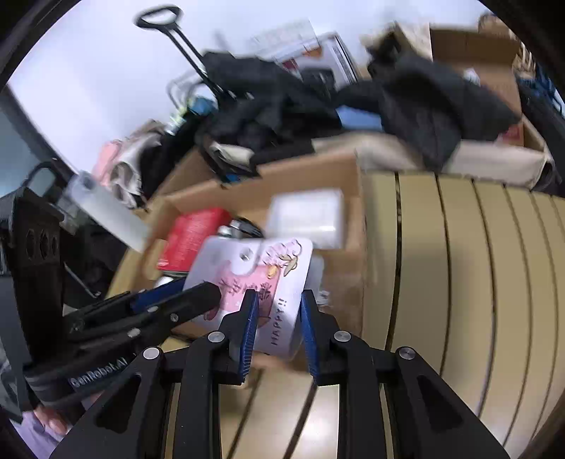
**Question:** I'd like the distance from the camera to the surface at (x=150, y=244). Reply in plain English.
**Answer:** Measured from the camera, the surface at (x=150, y=244) is 12.2 in away.

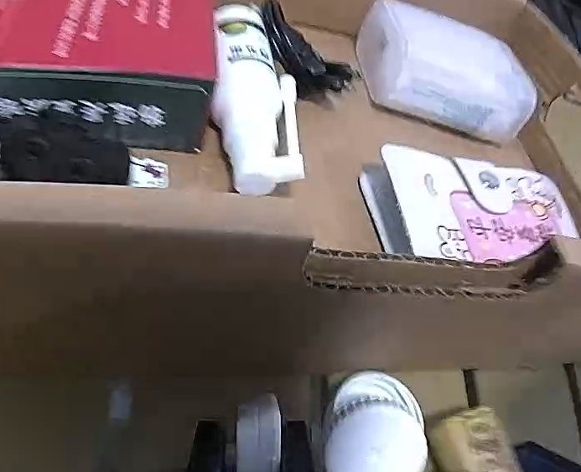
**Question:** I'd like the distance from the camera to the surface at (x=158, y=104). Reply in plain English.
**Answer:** Measured from the camera, the surface at (x=158, y=104) is 6.6 in away.

